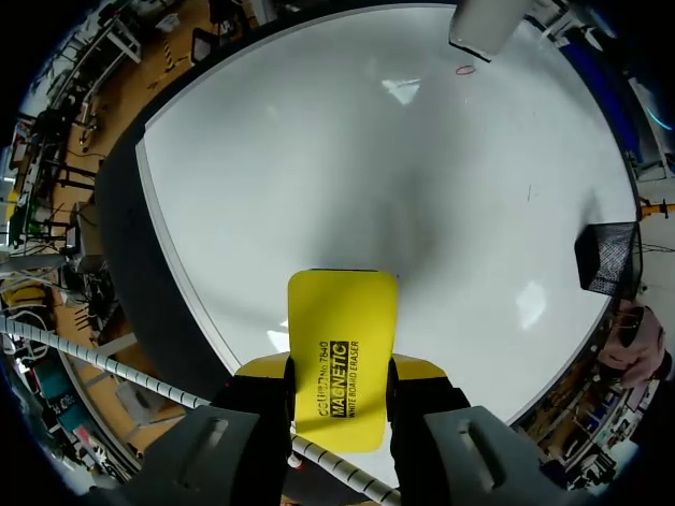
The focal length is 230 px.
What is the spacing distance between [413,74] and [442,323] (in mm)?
242

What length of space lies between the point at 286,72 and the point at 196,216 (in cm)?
16.7

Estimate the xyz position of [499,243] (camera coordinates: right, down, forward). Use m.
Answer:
(0.148, -0.010, 0.169)

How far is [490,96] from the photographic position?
0.539 feet

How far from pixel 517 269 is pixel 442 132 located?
0.15 meters

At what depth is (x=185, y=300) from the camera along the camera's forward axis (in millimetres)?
177

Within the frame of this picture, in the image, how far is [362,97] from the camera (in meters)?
0.17

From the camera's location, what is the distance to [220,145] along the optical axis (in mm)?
173

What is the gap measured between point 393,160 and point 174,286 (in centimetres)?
23.0

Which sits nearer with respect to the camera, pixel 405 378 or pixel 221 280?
pixel 405 378

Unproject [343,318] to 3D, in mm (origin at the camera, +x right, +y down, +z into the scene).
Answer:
(2, 28, 93)

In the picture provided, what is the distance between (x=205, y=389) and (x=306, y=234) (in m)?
0.20

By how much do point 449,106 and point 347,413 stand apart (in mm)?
255

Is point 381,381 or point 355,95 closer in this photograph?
point 381,381

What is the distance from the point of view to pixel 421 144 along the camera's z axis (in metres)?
0.17

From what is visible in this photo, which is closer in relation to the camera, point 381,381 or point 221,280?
point 381,381

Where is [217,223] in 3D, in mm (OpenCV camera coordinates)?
(-103, -25, 175)

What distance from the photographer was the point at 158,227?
0.18 meters

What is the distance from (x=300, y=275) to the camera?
9.2 cm

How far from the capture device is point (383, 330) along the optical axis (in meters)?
0.10

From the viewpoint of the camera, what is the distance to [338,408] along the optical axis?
9.0cm
